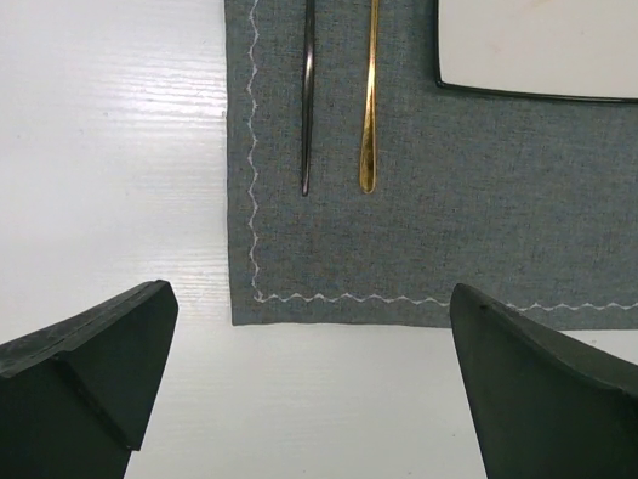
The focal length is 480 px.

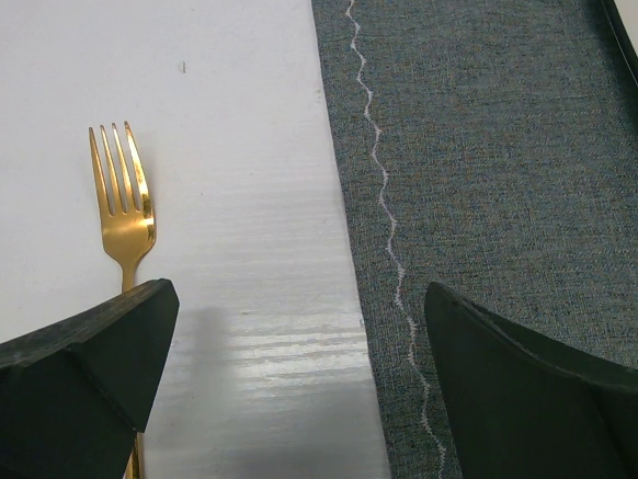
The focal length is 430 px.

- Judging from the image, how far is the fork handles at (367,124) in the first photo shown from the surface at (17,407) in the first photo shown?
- About 11.4 in apart.
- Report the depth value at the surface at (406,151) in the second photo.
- Its depth is about 8.0 in.
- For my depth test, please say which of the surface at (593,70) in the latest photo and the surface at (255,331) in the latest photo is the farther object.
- The surface at (593,70) in the latest photo, I'd say.
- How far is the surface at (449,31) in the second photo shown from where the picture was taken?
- Estimated at 8.9 in.
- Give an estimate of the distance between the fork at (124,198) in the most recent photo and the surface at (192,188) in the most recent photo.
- approx 1.2 in
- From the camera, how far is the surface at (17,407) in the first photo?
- That's 3.0 in.
